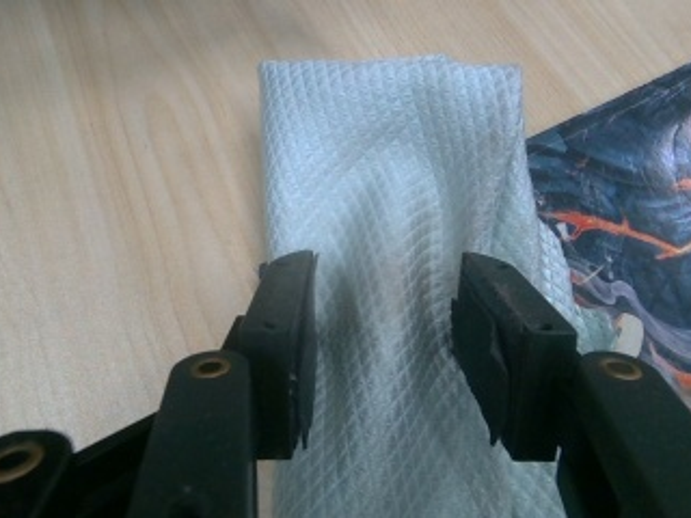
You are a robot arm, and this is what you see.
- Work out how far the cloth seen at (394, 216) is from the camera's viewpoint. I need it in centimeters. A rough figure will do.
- 10 centimeters
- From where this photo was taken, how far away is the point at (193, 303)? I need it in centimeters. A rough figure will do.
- 12 centimeters
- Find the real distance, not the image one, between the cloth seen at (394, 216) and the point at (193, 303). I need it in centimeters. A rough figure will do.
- 6 centimeters
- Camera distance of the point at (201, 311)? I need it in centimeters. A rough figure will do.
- 12 centimeters
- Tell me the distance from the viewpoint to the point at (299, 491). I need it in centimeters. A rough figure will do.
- 9 centimeters
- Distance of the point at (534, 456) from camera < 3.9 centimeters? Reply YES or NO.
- NO
